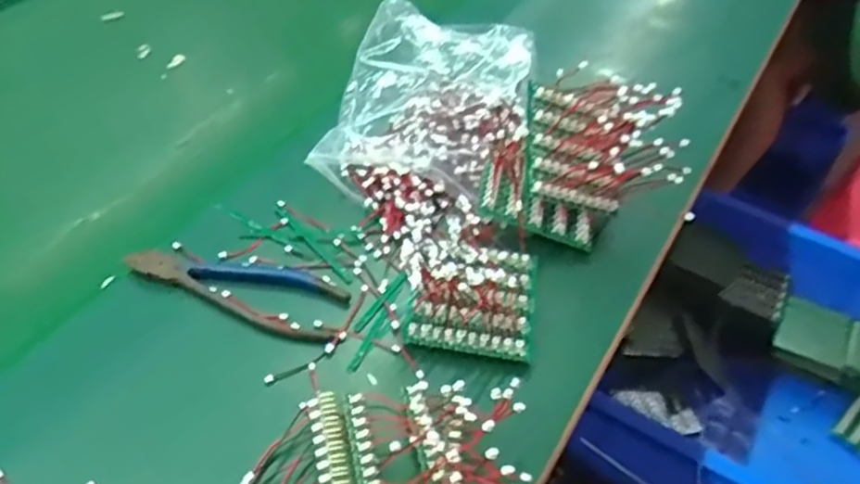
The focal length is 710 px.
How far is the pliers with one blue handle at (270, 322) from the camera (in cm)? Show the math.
Edges: (125, 258), (347, 300)
True size: about 14.7 cm
Size in the image = sqrt((347 - 125)^2 + (300 - 258)^2) = 226 px
Distance from the camera = focal length * true size / size in the image = 710 * 14.7 / 226 = 46.2 cm
